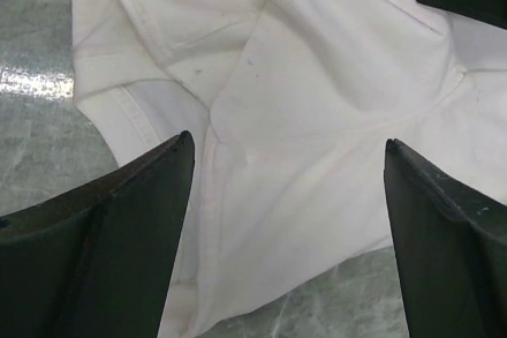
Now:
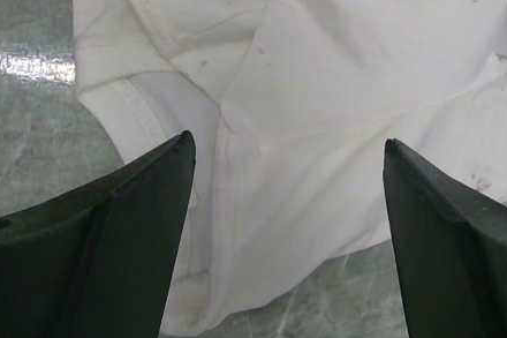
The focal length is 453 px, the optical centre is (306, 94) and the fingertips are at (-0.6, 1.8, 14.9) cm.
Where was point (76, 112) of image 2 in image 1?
[75, 119]
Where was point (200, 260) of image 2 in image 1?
[189, 267]
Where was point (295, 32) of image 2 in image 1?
[284, 43]
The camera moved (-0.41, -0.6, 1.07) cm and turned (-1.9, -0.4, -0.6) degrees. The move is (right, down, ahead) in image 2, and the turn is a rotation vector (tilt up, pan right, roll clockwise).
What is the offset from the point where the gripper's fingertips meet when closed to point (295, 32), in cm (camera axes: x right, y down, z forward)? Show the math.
Same point in image 1: (284, 43)
Lens distortion: small
Corrected for the turn = (284, 43) rotated by (1.9, 0.4, 0.6) degrees = (288, 28)
Disparity in x = 288 - 295 = -7 px, too small to triangulate
Depth by eye: about 31.4 cm
Right of the camera = (x - centre x) * depth / focal length = (295 - 306) * 31.4 / 453 = -0.8 cm
Down from the camera = (y - centre y) * depth / focal length = (32 - 94) * 31.4 / 453 = -4.3 cm
From the fingertips = (right, down, depth) - fingertips = (-0.8, -4.3, 31.4) - (-0.6, 1.8, 14.9) = (-0.2, -6.1, 16.5) cm
Would the fingertips close on that exact spot? no
